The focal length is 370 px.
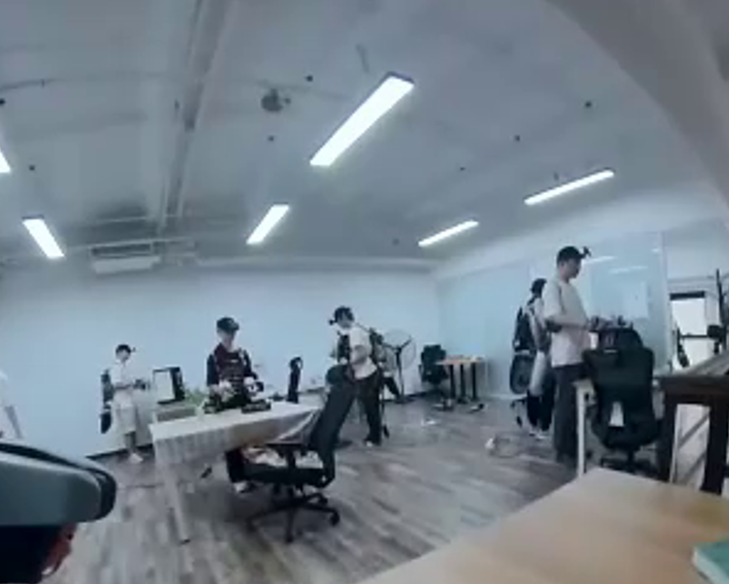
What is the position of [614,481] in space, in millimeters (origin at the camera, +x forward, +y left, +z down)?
(848, -702, 453)

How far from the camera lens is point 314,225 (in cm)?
637.5

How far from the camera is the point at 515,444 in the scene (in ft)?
11.843

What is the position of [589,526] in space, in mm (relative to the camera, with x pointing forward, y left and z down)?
(635, -500, 446)

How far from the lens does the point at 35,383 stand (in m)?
3.994

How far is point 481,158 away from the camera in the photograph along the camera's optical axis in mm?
5470

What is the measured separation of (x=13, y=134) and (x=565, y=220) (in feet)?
22.037

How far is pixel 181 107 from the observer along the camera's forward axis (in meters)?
3.033

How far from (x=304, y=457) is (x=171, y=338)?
3766mm

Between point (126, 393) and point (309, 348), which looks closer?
point (126, 393)

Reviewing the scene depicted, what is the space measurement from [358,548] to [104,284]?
5.193 metres

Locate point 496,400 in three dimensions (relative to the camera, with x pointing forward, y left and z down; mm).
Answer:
(6119, -2286, 1728)

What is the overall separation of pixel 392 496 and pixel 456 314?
477.3 cm

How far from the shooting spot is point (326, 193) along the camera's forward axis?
579.9 cm

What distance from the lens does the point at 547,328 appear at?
3033mm

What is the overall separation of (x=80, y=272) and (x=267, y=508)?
4672 mm

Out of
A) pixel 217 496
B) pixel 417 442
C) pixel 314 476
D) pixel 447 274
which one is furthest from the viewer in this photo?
pixel 447 274

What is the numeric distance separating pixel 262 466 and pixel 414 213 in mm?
5816

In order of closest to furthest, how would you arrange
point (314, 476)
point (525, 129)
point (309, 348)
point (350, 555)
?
point (350, 555)
point (314, 476)
point (525, 129)
point (309, 348)

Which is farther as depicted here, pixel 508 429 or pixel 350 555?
pixel 508 429

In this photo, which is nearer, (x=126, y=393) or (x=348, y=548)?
(x=348, y=548)

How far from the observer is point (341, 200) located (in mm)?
6152

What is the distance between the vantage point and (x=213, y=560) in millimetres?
1694
